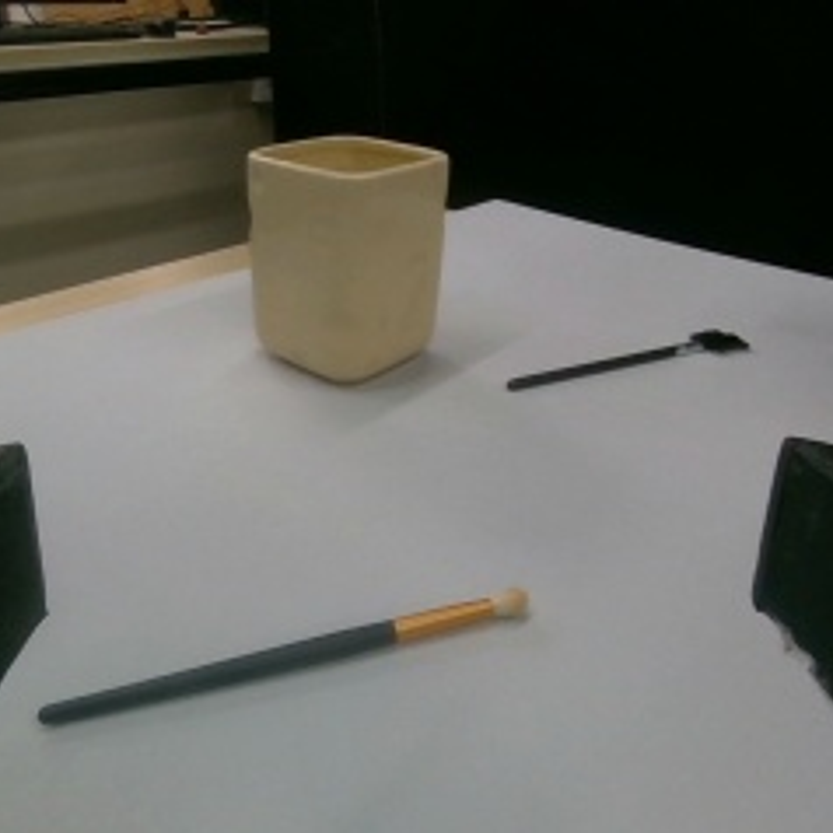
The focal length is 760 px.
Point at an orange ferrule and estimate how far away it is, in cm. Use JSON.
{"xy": [442, 621], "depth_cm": 24.6}
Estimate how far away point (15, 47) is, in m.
1.343
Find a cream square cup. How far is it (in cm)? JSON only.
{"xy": [348, 253], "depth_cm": 35.7}
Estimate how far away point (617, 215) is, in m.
1.053
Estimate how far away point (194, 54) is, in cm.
131.5
